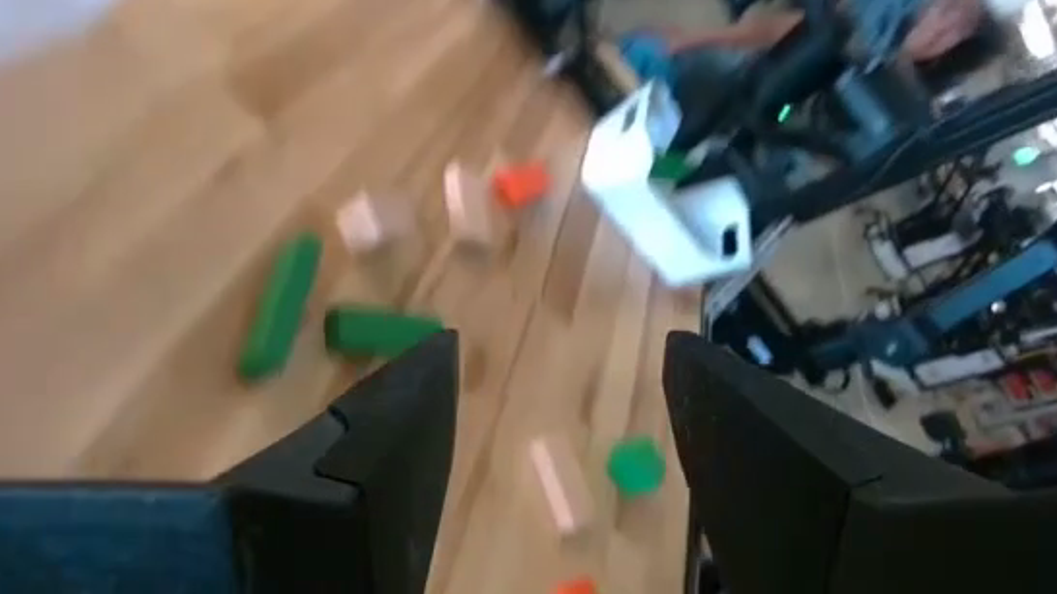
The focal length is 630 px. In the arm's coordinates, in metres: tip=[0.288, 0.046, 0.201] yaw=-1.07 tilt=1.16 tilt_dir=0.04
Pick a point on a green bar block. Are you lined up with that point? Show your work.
Green bar block: at (281, 308)
Spot straight below the gripper: (123, 542)
Gap right in the picture: about 0.031 m
Gap up in the picture: about 0.108 m
Picture right, in the arm's axes = (cos(yaw), sin(yaw)) = (cos(-1.07), sin(-1.07)) = (0.480, -0.877)
Picture up, in the arm's axes = (-sin(yaw), cos(yaw)) = (0.877, 0.480)
Move = gap right * picture right + gap up * picture up = 0.031 * (0.480, -0.877) + 0.108 * (0.877, 0.480) = (0.110, 0.025) m
New position = tip + move = (0.288, 0.046) + (0.110, 0.025) = (0.398, 0.071) m
Distance to move = sqrt(0.110^2 + 0.025^2) = 0.113 m
Lined up (within 0.02 m)? 0.113 >= 0.02, so no
